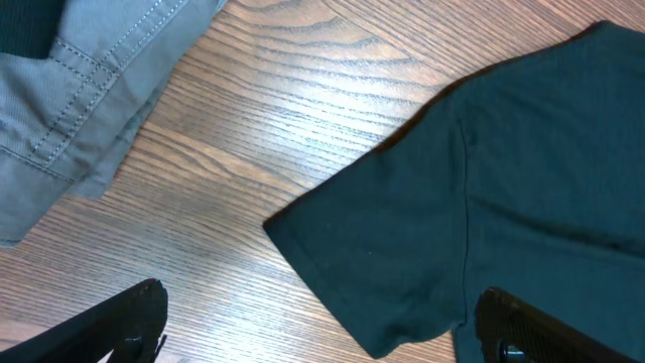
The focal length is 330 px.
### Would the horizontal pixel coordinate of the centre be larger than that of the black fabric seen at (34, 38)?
yes

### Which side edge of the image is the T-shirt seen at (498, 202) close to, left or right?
right

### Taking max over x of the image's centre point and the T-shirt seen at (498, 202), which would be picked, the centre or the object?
the object

